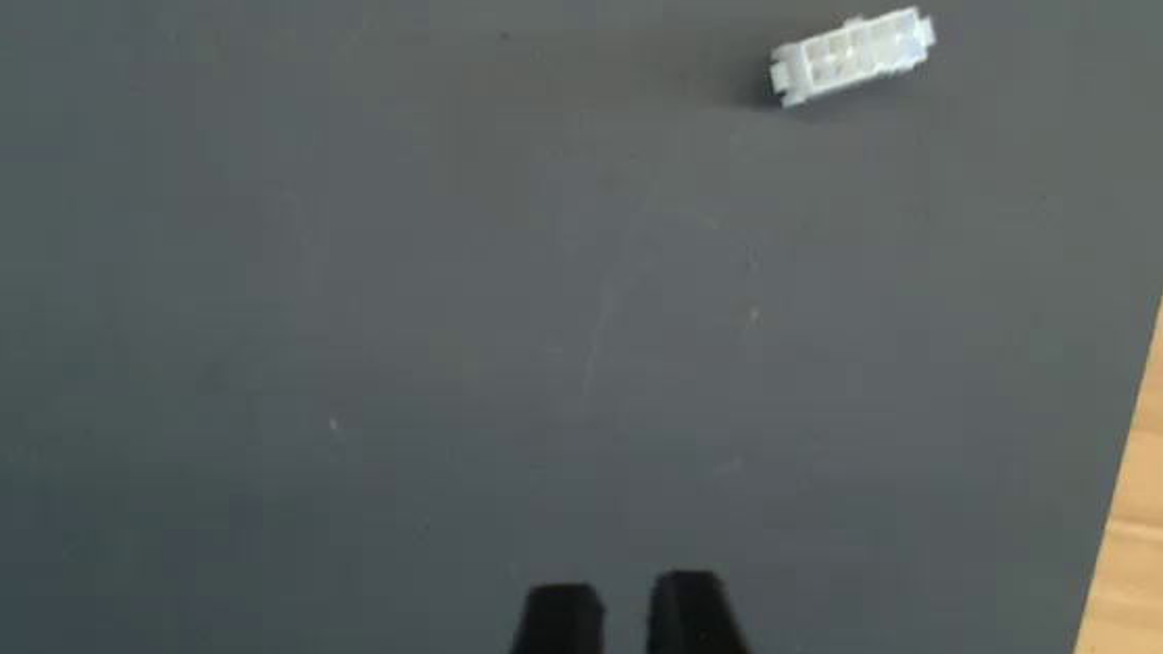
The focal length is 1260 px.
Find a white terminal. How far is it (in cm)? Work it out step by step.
Pixel: (849, 57)
Edges: (769, 80), (932, 28)
Size in pixels = √((932 − 769)² + (80 − 28)²) = 171 px
True size ≈ 3.1 cm
Distance = focal length × true size / size in pixels = 1260 × 3.1 / 171 = 22.8 cm
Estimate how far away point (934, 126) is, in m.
0.262
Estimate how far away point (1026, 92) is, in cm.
26.1
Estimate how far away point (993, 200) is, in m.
0.264
